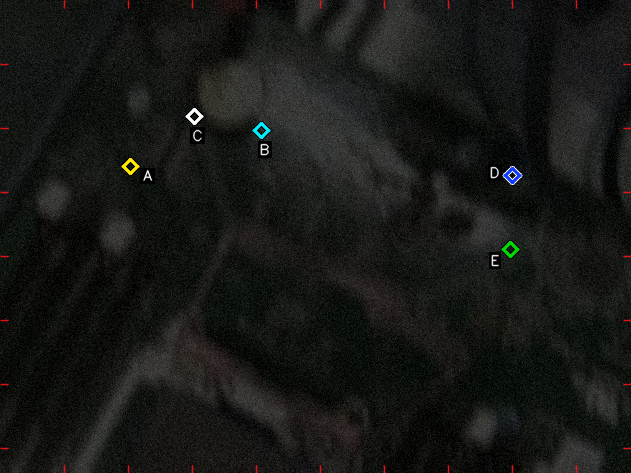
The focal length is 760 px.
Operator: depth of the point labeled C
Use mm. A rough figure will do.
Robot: 232 mm
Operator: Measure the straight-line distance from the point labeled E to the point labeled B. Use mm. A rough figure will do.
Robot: 84 mm
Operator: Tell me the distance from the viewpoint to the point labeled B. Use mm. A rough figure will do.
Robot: 235 mm
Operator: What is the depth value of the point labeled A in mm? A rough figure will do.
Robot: 227 mm
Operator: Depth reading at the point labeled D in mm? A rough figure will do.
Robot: 244 mm
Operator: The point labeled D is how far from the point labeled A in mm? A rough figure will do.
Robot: 117 mm
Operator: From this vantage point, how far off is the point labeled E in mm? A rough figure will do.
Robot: 241 mm
